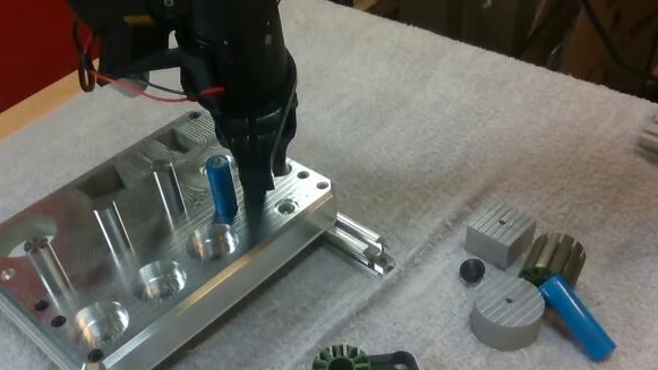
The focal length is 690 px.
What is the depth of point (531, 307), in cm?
48.0
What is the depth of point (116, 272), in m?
0.499
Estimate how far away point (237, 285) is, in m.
0.507
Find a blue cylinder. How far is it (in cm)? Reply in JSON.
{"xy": [561, 297], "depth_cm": 47.9}
